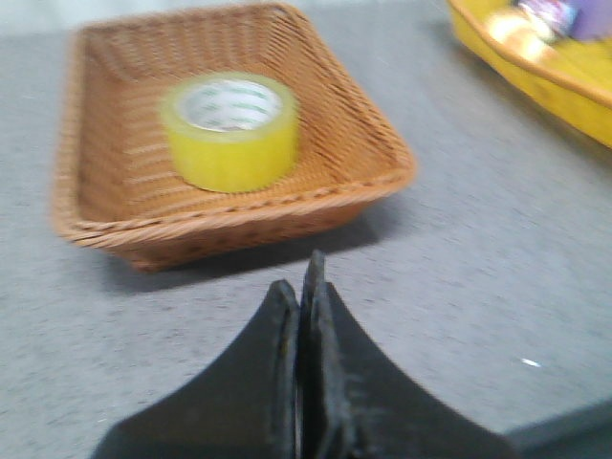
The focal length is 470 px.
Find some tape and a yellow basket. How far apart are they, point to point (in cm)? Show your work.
Tape: at (230, 121), depth ≈ 43.9 cm
Yellow basket: at (570, 85), depth ≈ 40.7 cm
Offset across the image ≈ 29.9 cm
Depth offset = 43.9 - 40.7 = 3.2 cm
Straight-line distance = sqrt(offset across the image^2 + depth offset^2) = sqrt(29.9^2 + 3.2^2) = 30.1 cm
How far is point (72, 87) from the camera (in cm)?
40.1
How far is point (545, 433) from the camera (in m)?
0.265
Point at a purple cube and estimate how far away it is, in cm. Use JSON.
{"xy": [594, 21], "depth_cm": 59.5}
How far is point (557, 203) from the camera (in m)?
0.395
